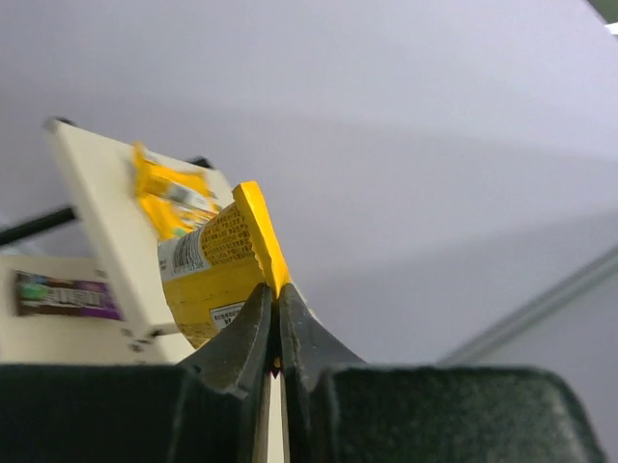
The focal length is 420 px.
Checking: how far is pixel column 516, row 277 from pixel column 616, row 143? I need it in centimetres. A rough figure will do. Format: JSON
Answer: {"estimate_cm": 24}
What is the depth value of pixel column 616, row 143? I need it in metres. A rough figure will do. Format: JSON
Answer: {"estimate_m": 0.62}
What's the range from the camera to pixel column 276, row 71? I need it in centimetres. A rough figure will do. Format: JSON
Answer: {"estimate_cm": 64}
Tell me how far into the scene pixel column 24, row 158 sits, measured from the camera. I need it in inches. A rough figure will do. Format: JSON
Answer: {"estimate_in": 29}
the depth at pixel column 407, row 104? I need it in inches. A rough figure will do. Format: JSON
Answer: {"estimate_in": 25}
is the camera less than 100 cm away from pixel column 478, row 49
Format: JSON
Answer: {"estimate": true}
